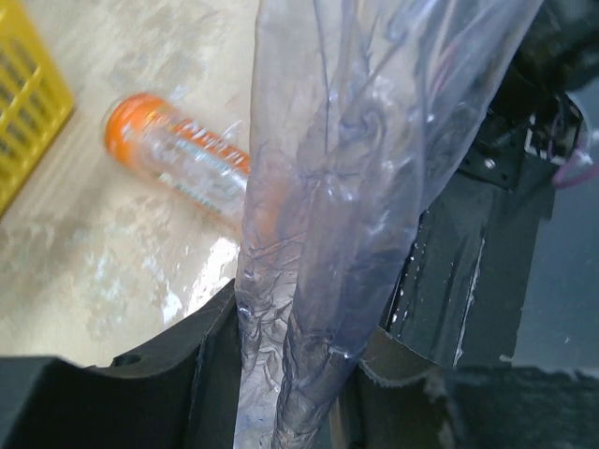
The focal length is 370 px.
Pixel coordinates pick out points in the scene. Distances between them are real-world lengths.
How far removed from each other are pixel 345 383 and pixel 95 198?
1.026ft

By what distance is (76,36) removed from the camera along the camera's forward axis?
362mm

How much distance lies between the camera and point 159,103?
29.1 cm

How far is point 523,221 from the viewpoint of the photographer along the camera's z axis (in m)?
0.356

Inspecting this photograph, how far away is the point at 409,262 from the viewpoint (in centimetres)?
33.7

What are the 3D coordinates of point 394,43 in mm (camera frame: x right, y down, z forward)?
(15, -31, 62)

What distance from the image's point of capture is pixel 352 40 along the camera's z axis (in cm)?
6.4

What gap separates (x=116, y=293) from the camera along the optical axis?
30.2 cm

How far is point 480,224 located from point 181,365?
1.128ft

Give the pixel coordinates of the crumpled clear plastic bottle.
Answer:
[318, 235]

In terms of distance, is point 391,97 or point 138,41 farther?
point 138,41

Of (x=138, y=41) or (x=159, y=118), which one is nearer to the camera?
(x=159, y=118)

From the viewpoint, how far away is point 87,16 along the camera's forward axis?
37.0 cm

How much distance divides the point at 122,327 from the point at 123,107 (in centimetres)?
17.6

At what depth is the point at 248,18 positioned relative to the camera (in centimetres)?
39.3

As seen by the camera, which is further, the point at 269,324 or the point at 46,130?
the point at 46,130

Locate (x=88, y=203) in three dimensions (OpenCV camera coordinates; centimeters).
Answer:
(-19.2, -2.1, 31.9)
